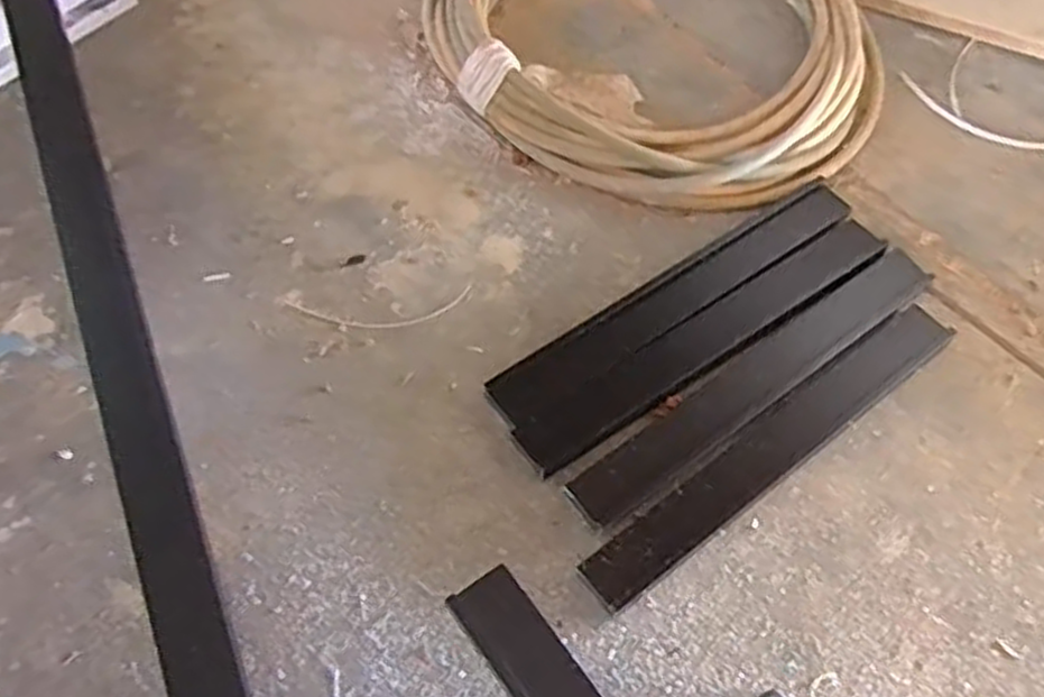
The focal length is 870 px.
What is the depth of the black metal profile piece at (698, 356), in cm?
74.0
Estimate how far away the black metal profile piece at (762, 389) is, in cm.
71.6
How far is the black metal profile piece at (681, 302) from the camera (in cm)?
76.0
